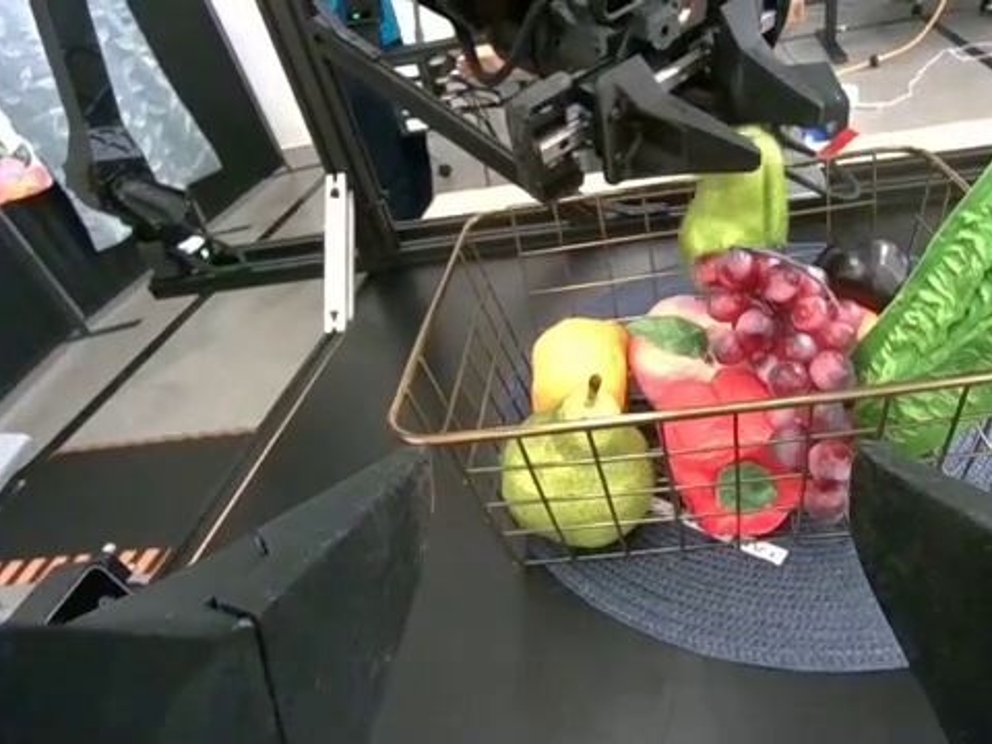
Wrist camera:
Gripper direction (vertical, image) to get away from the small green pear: down.
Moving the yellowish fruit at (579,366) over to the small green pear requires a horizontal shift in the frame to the right.
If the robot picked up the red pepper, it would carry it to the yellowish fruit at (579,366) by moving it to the left in the frame.
